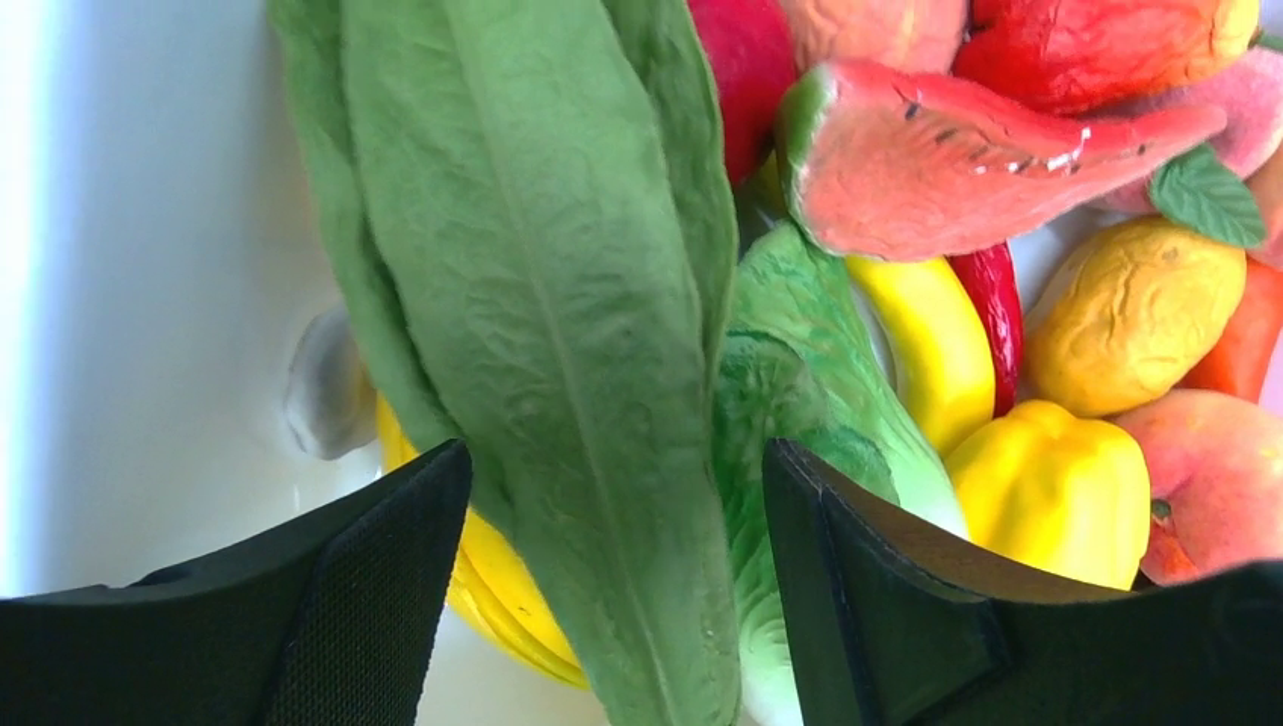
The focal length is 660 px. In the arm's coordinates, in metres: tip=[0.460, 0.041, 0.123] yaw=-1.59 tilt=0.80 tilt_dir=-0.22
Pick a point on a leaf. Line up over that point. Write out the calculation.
Leaf: pixel (1200, 195)
Where the gripper would land: (615, 452)
Gap right in the picture ≈ 0.209 m
Gap up in the picture ≈ 0.072 m
Picture right, in the arm's axes = (cos(yaw), sin(yaw)) = (cos(-1.59), sin(-1.59)) = (-0.019, -1.000)
Picture up, in the arm's axes = (-sin(yaw), cos(yaw)) = (1.000, -0.019)
Move = gap right · picture right + gap up · picture up = 0.209 · (-0.019, -1.000) + 0.072 · (1.000, -0.019) = (0.068, -0.210) m
Target = tip + move = (0.460, 0.041) + (0.068, -0.210) = (0.528, -0.169) m
Distance to move = √(0.068² + (-0.210)²) = 0.221 m
Lined up before the move (within 0.02 m)? 0.221 ≥ 0.02, so no
